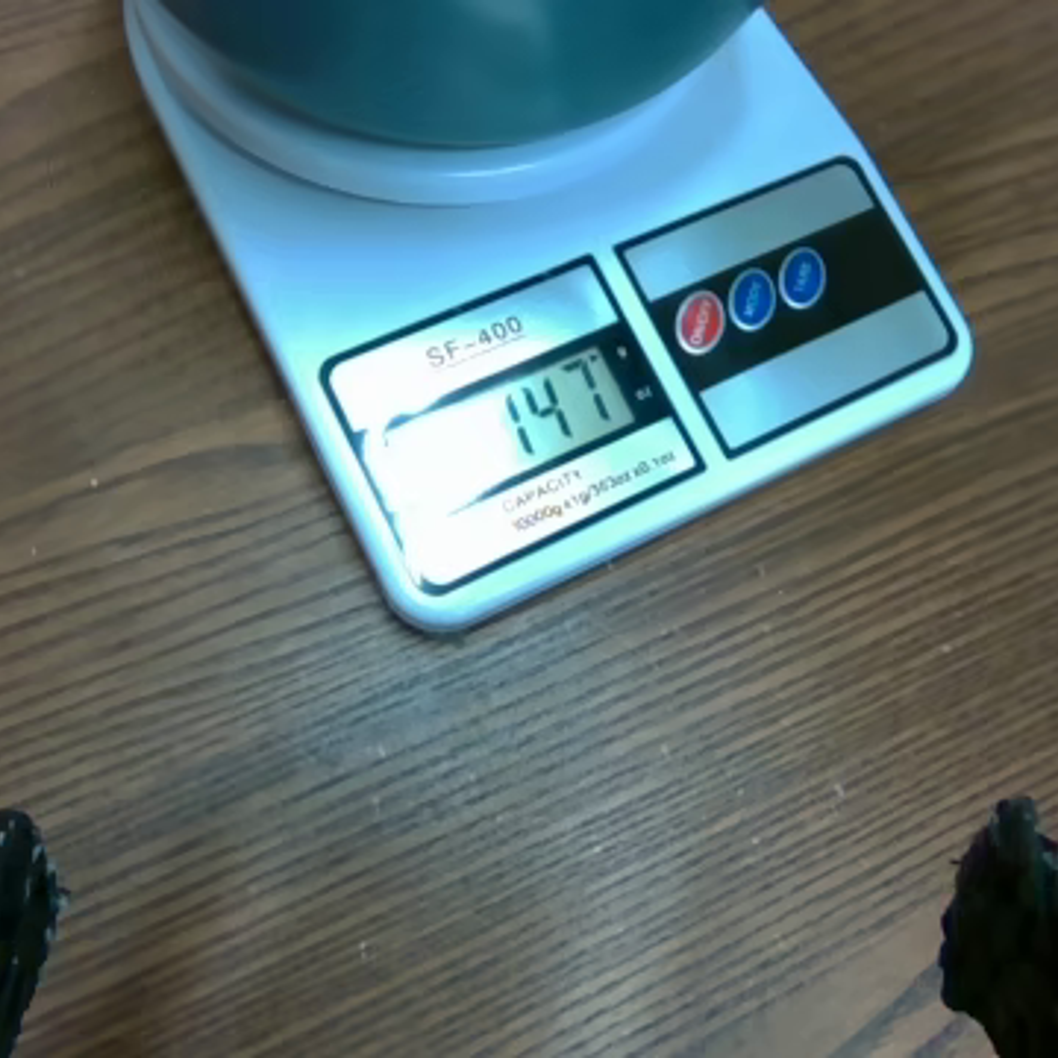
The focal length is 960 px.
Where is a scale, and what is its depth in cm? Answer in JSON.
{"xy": [598, 318], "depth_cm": 21.4}
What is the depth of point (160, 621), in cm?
20.3
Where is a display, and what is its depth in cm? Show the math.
Location: (474, 442)
Edges: (383, 486), (614, 375)
Apparent span = √((614 - 383)² + (486 - 375)²) = 256 px
Real span ≈ 5.6 cm
Depth = focal length · real span / apparent span = 960 · 5.6 / 256 = 21.0 cm
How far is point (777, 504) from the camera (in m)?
0.225
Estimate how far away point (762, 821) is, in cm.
20.2
